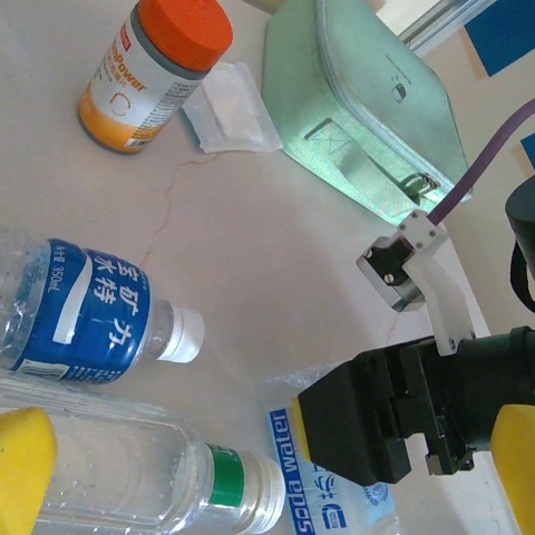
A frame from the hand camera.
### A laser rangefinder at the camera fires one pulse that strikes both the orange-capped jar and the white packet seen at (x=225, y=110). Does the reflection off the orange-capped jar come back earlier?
yes

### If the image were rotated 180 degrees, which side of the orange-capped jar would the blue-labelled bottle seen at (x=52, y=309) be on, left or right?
right

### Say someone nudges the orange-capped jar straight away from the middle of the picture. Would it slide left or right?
left

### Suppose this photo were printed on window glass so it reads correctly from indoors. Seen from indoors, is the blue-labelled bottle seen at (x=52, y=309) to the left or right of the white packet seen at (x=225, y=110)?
left

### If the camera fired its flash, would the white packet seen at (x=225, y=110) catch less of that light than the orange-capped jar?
yes

